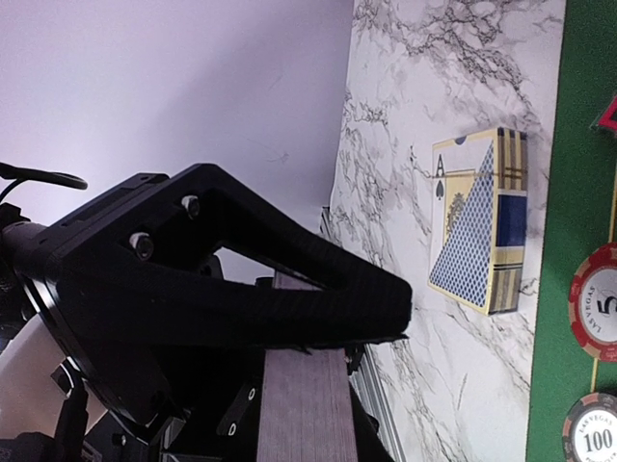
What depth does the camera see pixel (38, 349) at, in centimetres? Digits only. 8.0
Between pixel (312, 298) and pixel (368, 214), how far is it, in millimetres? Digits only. 314
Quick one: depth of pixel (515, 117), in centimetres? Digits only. 14.0
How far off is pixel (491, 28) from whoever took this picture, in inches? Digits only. 5.8
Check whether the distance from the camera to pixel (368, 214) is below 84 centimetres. Yes
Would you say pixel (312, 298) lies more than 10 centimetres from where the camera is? No
